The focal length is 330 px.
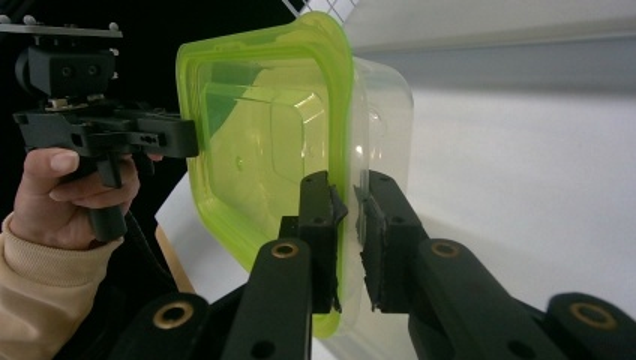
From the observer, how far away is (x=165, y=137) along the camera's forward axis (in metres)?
0.215

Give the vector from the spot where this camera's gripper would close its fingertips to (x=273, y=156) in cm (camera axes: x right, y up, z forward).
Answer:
(-3.3, 1.9, 6.7)

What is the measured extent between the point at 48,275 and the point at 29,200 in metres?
0.081

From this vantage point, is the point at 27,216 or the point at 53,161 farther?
the point at 27,216

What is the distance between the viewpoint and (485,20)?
0.241m

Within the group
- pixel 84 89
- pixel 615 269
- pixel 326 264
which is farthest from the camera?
pixel 84 89

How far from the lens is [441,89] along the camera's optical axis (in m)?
0.249

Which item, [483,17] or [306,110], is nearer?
[306,110]

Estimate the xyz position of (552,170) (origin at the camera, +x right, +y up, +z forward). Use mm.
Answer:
(124, 5, 170)

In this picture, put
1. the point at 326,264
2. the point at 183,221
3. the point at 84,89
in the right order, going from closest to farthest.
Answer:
the point at 326,264 < the point at 84,89 < the point at 183,221

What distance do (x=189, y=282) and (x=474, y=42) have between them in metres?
0.343

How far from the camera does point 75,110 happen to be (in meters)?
0.232

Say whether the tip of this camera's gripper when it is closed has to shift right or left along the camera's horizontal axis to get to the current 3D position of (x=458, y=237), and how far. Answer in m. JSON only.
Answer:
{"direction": "right", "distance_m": 0.071}

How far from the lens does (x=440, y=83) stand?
25.3 centimetres

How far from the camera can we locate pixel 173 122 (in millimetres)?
211

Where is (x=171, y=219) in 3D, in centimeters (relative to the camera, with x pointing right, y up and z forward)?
(-19.8, -5.5, 44.3)

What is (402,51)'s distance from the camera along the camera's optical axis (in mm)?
299

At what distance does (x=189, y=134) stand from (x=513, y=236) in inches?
8.07

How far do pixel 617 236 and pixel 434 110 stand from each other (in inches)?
5.33

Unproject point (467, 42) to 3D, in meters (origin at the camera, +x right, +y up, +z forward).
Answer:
(0.114, 0.104, 0.246)

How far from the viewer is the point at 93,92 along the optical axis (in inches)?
9.70

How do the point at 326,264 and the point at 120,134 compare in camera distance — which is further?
the point at 120,134

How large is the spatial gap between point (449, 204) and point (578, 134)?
0.075 m

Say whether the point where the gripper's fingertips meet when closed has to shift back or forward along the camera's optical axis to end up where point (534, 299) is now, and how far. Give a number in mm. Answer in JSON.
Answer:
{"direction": "forward", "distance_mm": 36}

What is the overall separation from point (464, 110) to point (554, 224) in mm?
99

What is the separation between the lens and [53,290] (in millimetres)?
297

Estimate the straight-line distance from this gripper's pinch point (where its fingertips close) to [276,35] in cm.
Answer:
6.2
